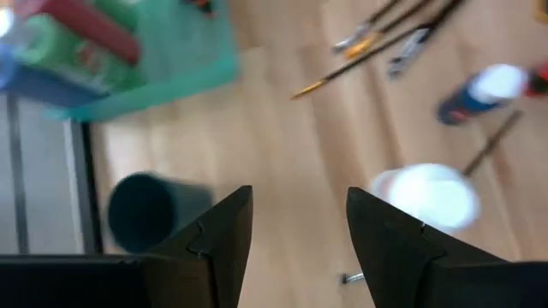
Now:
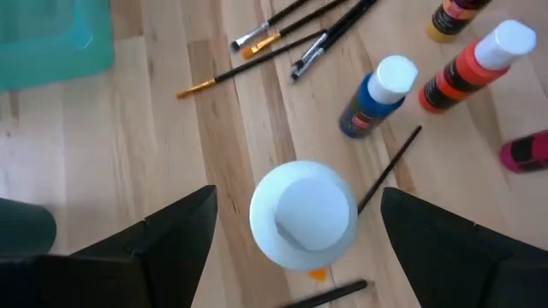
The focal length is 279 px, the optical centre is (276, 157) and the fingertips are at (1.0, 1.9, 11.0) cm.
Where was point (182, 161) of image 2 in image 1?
[300, 150]
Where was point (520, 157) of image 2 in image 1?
out of view
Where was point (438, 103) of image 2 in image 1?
[539, 89]
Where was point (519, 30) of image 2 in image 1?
out of view
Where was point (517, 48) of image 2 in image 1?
out of view
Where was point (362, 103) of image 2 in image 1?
[463, 101]
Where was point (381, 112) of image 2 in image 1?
[481, 108]
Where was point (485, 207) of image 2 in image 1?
out of view
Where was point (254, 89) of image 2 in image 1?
[356, 86]
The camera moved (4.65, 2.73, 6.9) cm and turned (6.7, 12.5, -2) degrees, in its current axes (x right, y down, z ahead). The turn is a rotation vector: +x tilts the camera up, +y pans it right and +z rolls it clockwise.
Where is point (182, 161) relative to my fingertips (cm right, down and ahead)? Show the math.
Same point in image 1: (300, 150)
Lens distortion: small
Corrected for the turn = (300, 150) rotated by (-6.7, -12.5, 2) degrees = (238, 183)
Disparity in x = 238 − 182 = 56 px
Pixels from centre = 238 − 276 = -38 px
Depth = (focal length × move right − pixels from centre × move ahead) / disparity = (279 × 4.65 − (-38) × 6.9) / 56 = (1297.35 − (-262.2)) / 56 = 1559.55 / 56 = 27.8 cm
Right of the camera = (x − centre x) × depth / focal length = (182 − 276) × 27.8 / 279 = -9.4 cm
Down from the camera = (y − centre y) × depth / focal length = (161 − 157) × 27.8 / 279 = 0.4 cm
From the fingertips = (right, down, depth) − fingertips = (-9.4, 0.4, 27.8) − (1.0, 1.9, 11.0) = (-10.4, -1.5, 16.8) cm
Would the fingertips close on that exact spot? no
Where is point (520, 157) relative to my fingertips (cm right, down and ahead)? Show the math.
Same point in image 1: out of view, so can't triangulate
Depth by eye ≈ 24.9 cm
Right of the camera ≈ 22.2 cm
Down from the camera ≈ 0.1 cm
From the fingertips = (right, down, depth) − fingertips = (22.2, 0.1, 24.9) − (1.0, 1.9, 11.0) = (21.2, -1.8, 13.9) cm
Would the fingertips close on that exact spot? no
